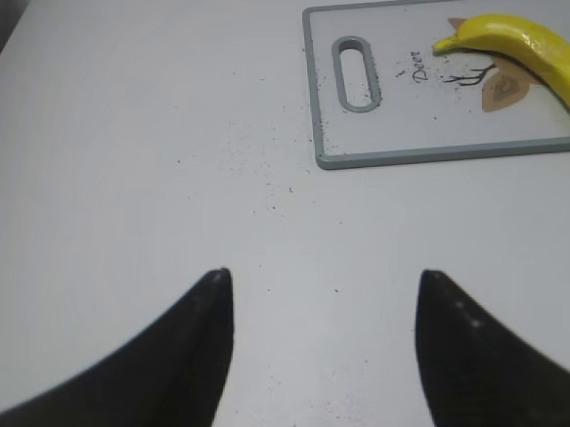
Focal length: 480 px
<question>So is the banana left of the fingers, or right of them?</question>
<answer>Right.</answer>
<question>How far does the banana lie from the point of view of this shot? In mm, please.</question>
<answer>About 454 mm.</answer>
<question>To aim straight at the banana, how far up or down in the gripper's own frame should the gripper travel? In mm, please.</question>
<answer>Up: 36 mm.</answer>
